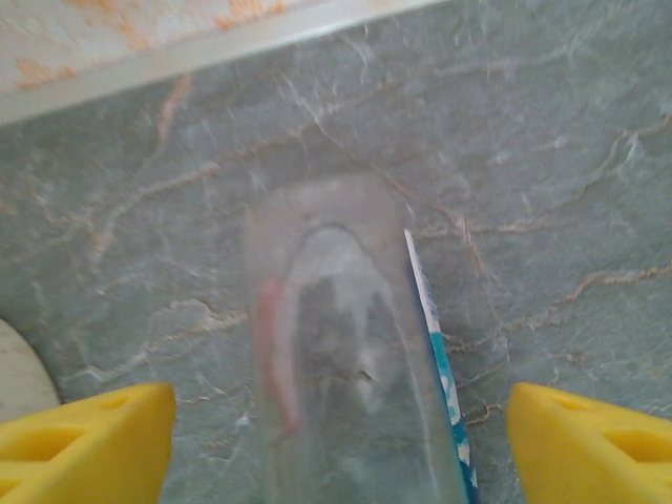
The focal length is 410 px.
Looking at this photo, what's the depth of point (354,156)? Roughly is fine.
Measured from the camera, point (354,156) is 18 cm away.
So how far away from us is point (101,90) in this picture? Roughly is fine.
The camera sees point (101,90) at a depth of 22 cm.
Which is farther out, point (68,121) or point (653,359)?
Of point (68,121) and point (653,359), the one farther from the camera is point (68,121).
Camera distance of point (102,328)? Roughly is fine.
The estimated depth of point (102,328) from the camera is 18 cm.
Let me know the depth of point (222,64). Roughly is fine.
The camera is separated from point (222,64) by 21 cm.
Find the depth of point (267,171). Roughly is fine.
From the viewpoint of this photo, point (267,171) is 18 cm away.
